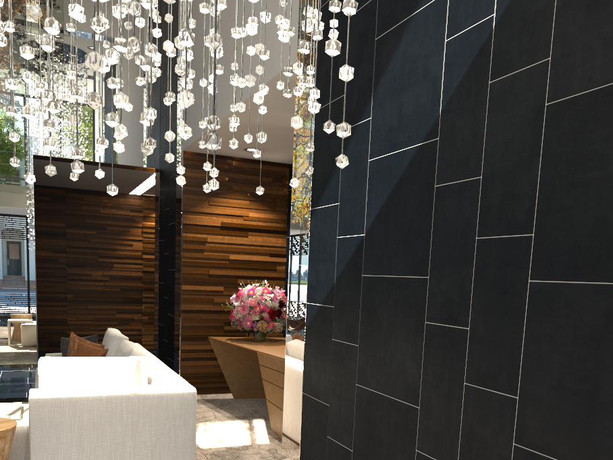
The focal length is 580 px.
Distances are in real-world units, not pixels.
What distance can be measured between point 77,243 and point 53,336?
168 cm

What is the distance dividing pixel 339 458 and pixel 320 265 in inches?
43.5

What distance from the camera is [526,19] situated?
2.12 m

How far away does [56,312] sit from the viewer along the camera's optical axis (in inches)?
396

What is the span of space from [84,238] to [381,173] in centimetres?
862

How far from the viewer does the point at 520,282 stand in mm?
1982

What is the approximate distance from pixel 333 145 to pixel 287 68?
852 mm

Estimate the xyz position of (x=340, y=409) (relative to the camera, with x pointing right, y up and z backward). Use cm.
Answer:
(19, -96, -304)

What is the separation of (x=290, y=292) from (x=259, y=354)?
182 cm

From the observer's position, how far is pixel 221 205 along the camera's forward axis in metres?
6.98

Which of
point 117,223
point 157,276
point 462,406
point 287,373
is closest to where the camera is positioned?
point 462,406

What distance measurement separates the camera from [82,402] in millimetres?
3473

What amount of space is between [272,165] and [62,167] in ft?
10.3

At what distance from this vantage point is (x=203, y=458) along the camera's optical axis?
14.1 feet

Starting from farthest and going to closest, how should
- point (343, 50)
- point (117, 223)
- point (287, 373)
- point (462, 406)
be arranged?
point (117, 223) → point (287, 373) → point (343, 50) → point (462, 406)

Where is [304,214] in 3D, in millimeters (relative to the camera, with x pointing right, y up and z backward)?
(-11, 87, -3657)

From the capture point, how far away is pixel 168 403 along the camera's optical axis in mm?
3687

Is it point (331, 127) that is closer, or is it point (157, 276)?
point (331, 127)

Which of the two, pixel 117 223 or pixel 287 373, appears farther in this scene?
pixel 117 223

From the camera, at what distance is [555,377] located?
70.5 inches

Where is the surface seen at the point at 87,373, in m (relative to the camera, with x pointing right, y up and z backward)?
(-1.44, -0.93, -3.70)

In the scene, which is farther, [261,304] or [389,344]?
[261,304]

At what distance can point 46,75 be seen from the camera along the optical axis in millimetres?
7601
